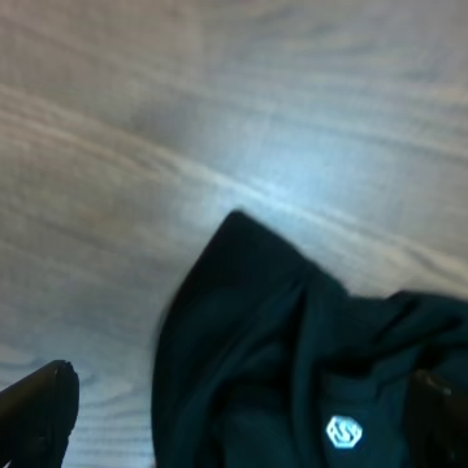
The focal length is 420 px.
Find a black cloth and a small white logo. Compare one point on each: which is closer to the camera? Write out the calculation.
Black cloth: pixel (285, 352), depth: about 28.2 cm
Small white logo: pixel (342, 427), depth: about 24.9 cm
Comparison: 24.9 < 28.2
Closer: small white logo
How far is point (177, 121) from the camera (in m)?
0.284
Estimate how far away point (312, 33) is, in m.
0.292
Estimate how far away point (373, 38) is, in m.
0.298
